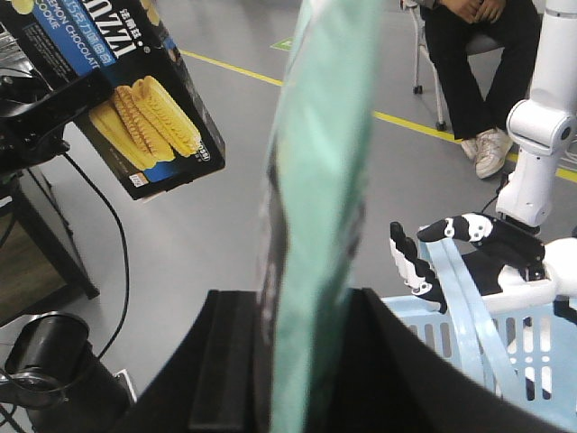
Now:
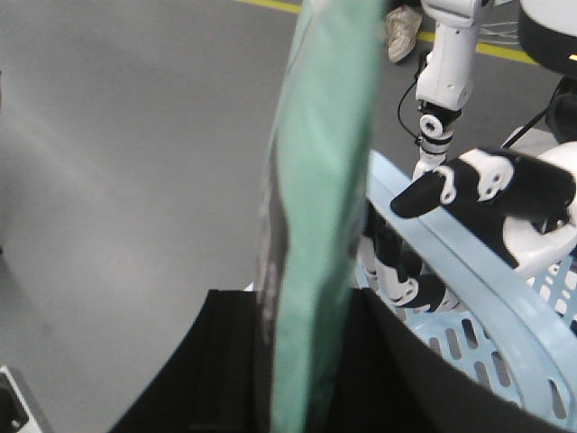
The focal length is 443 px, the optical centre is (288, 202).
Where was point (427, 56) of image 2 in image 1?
[509, 175]
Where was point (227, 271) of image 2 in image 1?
hidden
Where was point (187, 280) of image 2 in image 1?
hidden
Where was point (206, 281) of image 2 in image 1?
hidden
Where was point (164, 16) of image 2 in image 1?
[273, 113]
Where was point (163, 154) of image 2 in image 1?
[252, 229]
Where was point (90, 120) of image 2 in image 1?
[195, 190]
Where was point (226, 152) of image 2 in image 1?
hidden
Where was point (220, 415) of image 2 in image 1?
on the gripper
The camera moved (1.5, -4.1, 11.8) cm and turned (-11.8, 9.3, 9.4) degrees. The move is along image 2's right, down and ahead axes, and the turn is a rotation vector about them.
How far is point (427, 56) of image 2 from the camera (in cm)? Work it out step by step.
In image 1: (509, 175)
Lens distortion: small
Corrected for the turn = (509, 175) rotated by (11.8, -9.3, -9.4) degrees = (418, 56)
Parallax in x = 418 - 427 = -9 px, too small to triangulate
Depth by eye ≈ 79.7 cm
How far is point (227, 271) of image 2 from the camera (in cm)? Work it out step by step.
In image 1: hidden, so can't triangulate
Depth by eye ≈ 140.0 cm
